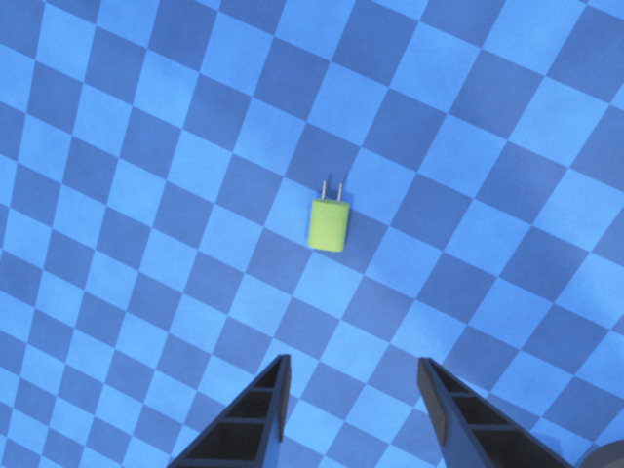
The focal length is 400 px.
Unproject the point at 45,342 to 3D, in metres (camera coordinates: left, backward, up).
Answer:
(0.281, -0.422, -0.115)

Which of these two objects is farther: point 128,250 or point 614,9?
point 128,250

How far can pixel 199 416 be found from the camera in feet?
1.343

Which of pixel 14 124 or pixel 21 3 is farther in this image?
pixel 14 124

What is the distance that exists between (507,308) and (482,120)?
150 millimetres

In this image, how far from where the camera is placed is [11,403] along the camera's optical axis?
0.455 metres

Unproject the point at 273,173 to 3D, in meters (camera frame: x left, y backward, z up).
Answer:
(0.032, -0.328, 0.050)

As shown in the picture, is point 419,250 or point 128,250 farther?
point 128,250

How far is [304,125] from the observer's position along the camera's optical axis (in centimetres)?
31.3

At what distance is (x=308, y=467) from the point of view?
40.1 centimetres

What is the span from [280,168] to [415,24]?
143mm

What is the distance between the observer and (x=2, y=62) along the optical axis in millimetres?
347

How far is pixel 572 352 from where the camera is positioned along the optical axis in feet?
1.054

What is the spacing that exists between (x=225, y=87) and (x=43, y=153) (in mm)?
186

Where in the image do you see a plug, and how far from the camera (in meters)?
(328, 222), 0.314 meters

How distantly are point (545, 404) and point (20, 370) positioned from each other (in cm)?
52.6

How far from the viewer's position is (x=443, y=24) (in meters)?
0.278

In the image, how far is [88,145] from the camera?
1.156ft
